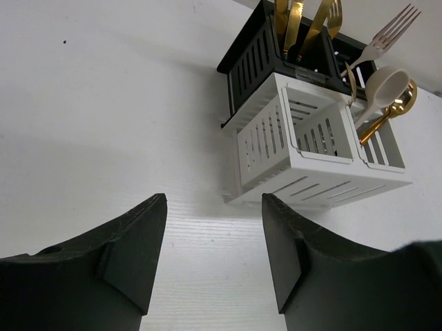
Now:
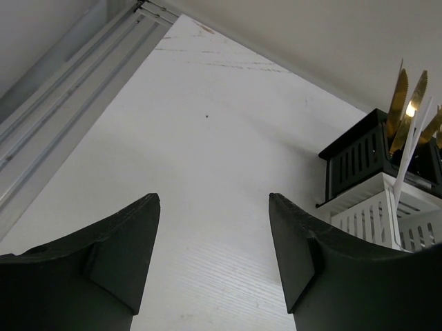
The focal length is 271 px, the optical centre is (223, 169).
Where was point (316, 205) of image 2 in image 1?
[221, 125]
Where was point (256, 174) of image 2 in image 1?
[146, 104]
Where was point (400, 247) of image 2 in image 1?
[297, 150]
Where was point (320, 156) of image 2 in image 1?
[218, 70]
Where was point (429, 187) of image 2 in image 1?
[323, 80]
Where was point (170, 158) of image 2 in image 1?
[25, 105]
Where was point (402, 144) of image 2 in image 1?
[295, 39]
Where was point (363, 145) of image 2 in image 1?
[256, 46]
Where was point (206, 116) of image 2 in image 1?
[64, 41]
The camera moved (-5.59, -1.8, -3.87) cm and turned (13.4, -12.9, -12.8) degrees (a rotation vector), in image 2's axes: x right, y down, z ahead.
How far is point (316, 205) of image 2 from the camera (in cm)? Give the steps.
In image 1: (221, 125)
Lens distortion: small
With the camera's turn undone = (221, 125) rotated by (-13.4, 12.9, 12.8) degrees = (285, 196)
Disparity in x = 285 − 316 = -31 px
Pixels from centre = 285 − 223 = 62 px
Depth = (focal length × move right − pixels from centre × move ahead) ÷ disparity = (271 × (-5.59) − 62 × (-3.87)) ÷ (-31) = (-1514.89 − (-239.94)) ÷ (-31) = -1274.95 ÷ (-31) = 41.1 cm
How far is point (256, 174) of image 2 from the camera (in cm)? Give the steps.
In image 1: (146, 104)
Lens distortion: small
With the camera's turn undone = (146, 104) rotated by (-13.4, 12.9, 12.8) degrees = (218, 162)
Disparity in x = 218 − 256 = -38 px
Pixels from centre = 218 − 223 = -5 px
Depth = (focal length × move right − pixels from centre × move ahead) ÷ disparity = (271 × (-5.59) − (-5) × (-3.87)) ÷ (-38) = (-1514.89 − 19.35) ÷ (-38) = -1534.24 ÷ (-38) = 40.4 cm
